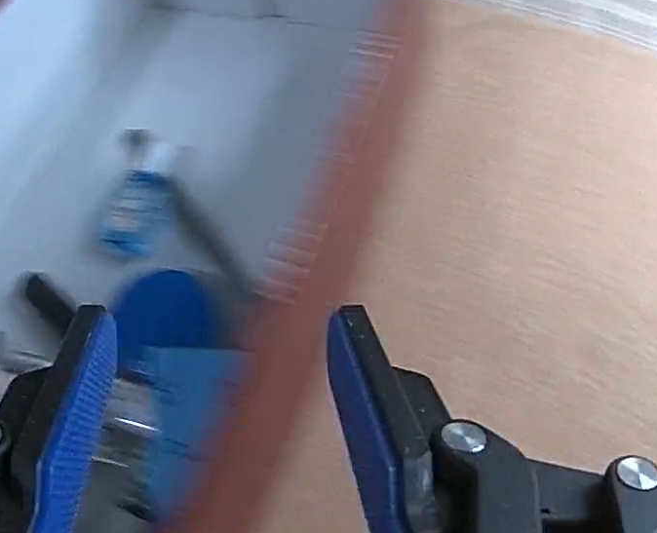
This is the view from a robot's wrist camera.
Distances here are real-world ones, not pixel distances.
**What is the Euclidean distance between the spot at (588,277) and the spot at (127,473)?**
~21.9cm

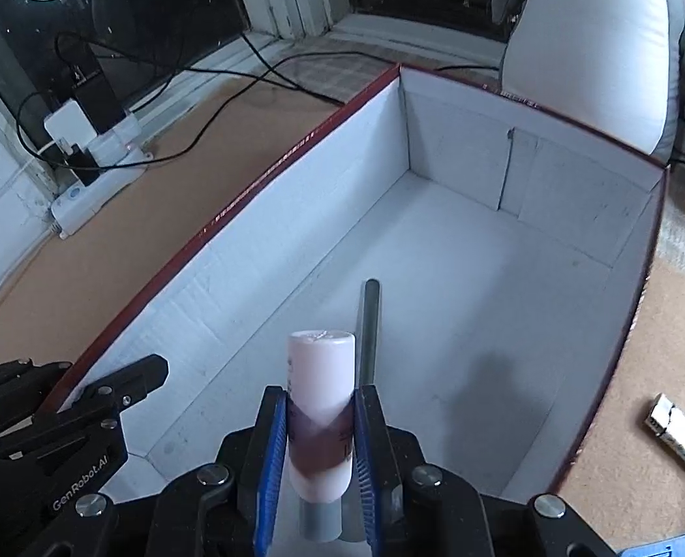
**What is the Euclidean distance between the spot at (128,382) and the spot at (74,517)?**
~13.0cm

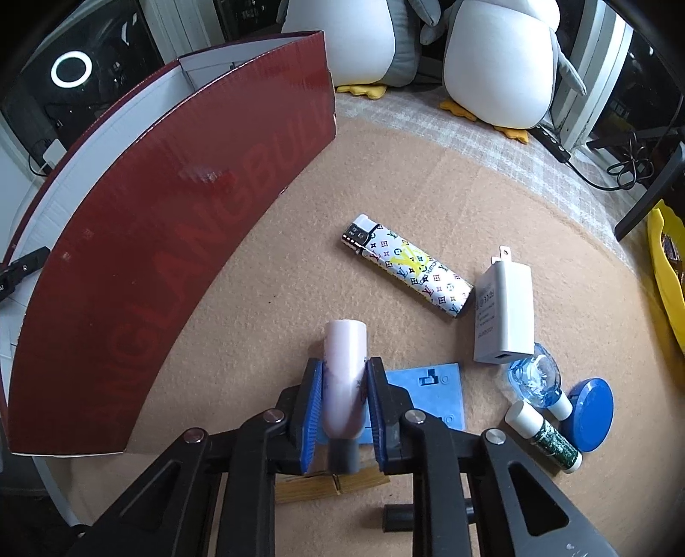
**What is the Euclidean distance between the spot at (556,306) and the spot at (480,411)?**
~9.2cm

